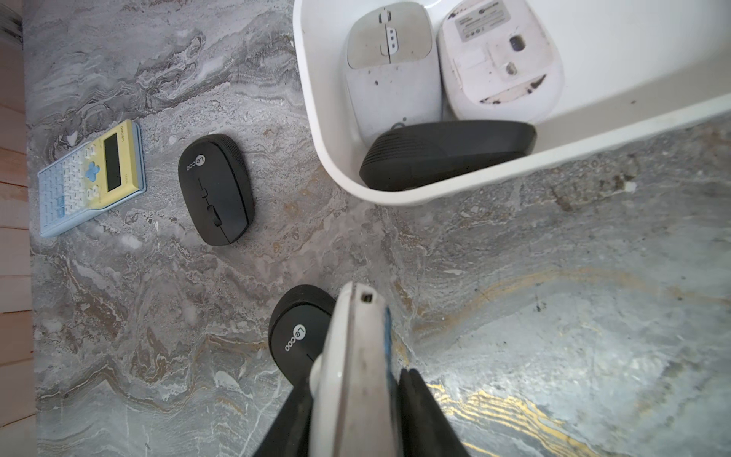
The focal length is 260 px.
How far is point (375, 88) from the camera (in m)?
0.162
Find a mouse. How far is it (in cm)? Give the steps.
Pixel: (211, 167)
Edges: (201, 137), (232, 242)
Size in pixels = √((232 - 201)² + (242 - 137)²) = 109 px
True size ≈ 8.9 cm
Depth = focal length · true size / size in pixels = 260 · 8.9 / 109 = 21.2 cm
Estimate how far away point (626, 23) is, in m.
0.157
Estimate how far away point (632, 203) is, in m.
0.150
